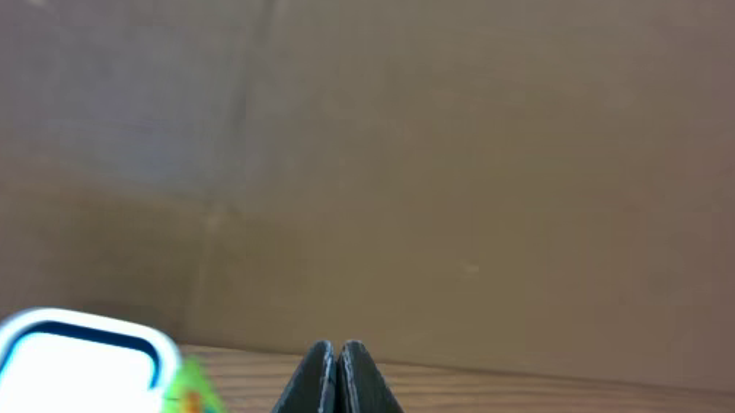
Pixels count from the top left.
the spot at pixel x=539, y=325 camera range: 42.7 cm.
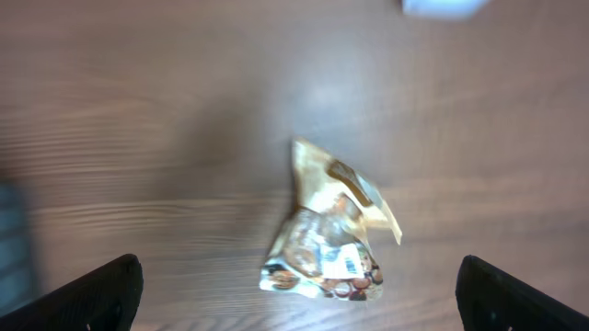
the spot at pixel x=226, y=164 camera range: 36.3 cm.
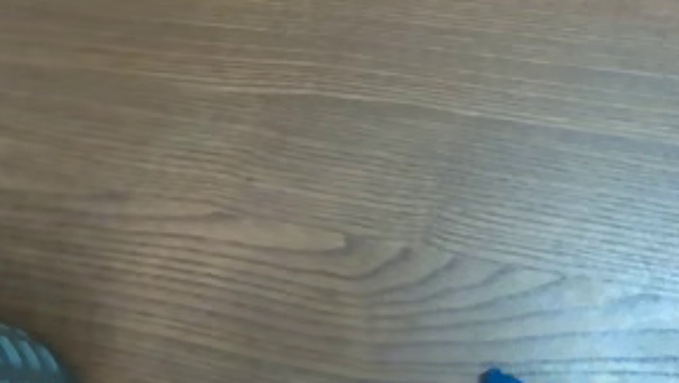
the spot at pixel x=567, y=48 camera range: 48.7 cm.
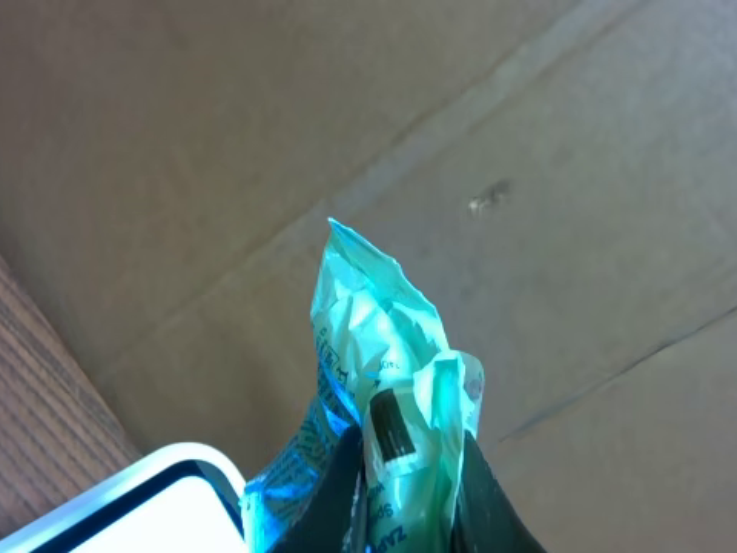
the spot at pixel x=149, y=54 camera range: 26.5 cm.
